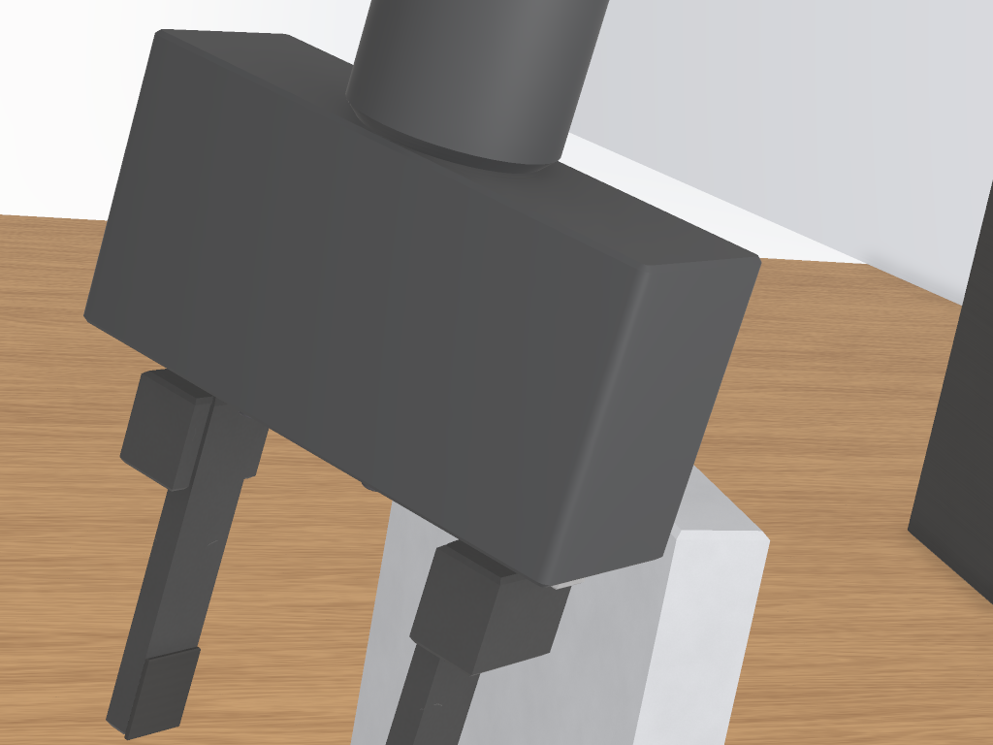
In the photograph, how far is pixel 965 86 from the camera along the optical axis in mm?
5018

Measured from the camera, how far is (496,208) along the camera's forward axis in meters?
0.466

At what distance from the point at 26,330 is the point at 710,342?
363.4cm

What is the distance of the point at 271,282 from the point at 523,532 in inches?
2.95

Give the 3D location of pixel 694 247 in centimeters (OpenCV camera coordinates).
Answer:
(3.7, -2.3, 47.2)

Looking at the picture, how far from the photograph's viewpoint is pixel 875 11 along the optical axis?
516.9 cm

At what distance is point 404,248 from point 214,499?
0.091m

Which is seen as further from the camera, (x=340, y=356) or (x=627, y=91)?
(x=627, y=91)

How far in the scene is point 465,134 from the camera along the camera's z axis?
47.5cm

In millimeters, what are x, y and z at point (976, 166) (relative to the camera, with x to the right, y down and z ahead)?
(943, -404, 5016)

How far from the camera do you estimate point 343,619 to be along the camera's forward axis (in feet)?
10.614

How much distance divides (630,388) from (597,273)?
0.074 ft

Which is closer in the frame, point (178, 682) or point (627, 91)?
point (178, 682)

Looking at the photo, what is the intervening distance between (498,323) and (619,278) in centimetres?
2.8

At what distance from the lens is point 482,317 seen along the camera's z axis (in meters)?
0.470

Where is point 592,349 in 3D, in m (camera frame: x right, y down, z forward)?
(0.017, -0.004, 0.456)

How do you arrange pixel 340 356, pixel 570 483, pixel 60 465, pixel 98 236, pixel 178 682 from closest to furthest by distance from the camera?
pixel 570 483 → pixel 340 356 → pixel 178 682 → pixel 60 465 → pixel 98 236

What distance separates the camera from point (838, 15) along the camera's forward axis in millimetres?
5242

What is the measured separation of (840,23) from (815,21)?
0.224 ft

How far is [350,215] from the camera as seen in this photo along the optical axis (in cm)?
48.7

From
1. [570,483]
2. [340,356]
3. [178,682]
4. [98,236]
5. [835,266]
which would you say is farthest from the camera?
[835,266]

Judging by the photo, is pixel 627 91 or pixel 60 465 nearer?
pixel 60 465

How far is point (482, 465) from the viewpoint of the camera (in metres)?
0.473
